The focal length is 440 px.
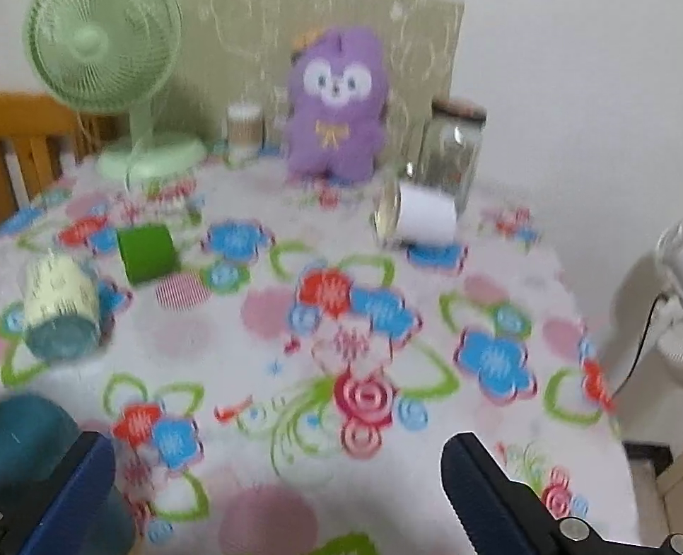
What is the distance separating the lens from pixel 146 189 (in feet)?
1.74

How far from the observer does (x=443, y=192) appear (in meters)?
0.54

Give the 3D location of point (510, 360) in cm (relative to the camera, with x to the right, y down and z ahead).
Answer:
(15.1, 7.0, 36.2)

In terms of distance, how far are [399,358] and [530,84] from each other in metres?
0.50

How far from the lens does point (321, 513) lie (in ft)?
0.77

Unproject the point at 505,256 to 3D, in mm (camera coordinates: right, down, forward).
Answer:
(199, -27, 501)

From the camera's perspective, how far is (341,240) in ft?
1.57

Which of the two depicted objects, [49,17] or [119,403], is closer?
[119,403]

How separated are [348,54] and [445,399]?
0.47m

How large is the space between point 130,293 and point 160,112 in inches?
17.04

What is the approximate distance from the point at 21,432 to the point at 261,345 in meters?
0.21

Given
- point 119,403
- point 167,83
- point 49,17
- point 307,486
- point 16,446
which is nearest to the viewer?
point 16,446

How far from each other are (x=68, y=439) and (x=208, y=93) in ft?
2.04

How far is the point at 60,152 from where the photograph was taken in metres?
0.70

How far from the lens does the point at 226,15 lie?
1.844 ft

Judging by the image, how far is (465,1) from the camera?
52.1cm

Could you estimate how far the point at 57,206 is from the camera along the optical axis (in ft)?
1.57

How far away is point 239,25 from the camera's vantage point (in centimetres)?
57.2

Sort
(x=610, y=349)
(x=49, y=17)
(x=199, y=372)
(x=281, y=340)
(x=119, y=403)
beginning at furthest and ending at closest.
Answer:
(x=610, y=349) → (x=49, y=17) → (x=281, y=340) → (x=199, y=372) → (x=119, y=403)

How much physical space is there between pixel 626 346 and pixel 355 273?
770mm

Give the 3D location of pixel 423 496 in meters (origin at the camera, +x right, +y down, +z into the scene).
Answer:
(0.057, 0.138, 0.251)

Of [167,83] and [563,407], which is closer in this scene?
[563,407]
